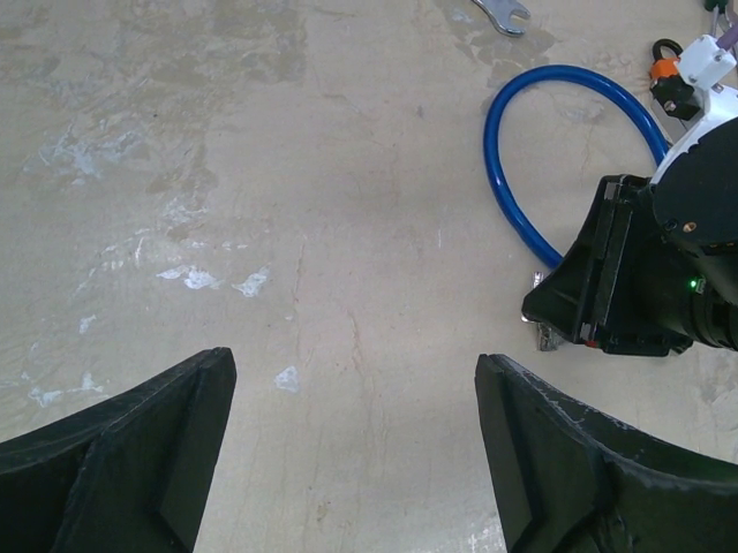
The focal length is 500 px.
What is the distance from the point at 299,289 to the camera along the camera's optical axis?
34.8cm

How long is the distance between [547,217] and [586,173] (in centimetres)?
5.9

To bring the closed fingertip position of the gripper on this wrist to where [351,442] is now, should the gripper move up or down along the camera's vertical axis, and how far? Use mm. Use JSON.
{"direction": "down", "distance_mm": 85}

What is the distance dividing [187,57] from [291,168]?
118 millimetres

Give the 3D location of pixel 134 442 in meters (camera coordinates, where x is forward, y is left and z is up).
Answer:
(0.088, 0.042, -0.030)

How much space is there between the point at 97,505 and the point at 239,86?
0.36 meters

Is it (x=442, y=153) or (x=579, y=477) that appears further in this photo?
(x=442, y=153)

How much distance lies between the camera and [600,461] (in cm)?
7.0

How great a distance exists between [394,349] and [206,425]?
0.23m

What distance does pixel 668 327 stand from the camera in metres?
0.26

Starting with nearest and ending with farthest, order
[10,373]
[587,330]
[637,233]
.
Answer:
[637,233]
[587,330]
[10,373]

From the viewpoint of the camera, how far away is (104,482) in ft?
0.26

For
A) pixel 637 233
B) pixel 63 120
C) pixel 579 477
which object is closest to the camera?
pixel 579 477

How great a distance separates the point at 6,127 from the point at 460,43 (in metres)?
0.35

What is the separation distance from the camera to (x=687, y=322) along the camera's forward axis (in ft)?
0.77

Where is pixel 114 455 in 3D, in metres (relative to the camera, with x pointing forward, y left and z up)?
(0.081, 0.042, -0.029)

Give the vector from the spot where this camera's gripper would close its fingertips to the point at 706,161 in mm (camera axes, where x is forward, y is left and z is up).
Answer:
(26, -126, 67)

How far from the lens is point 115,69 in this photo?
36.6 cm

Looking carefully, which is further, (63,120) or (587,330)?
(63,120)

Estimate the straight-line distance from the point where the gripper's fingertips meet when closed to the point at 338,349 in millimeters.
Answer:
196

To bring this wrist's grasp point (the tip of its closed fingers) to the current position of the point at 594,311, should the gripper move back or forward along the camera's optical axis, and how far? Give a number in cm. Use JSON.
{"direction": "forward", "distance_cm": 12.6}

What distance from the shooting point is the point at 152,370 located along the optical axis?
0.32 metres

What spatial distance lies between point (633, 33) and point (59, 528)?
1.841 feet

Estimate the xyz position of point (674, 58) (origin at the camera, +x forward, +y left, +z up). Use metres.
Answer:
(0.442, -0.278, 0.199)

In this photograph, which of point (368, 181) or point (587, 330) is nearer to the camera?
point (587, 330)

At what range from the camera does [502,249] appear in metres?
0.38

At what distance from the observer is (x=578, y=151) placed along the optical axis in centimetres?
41.9
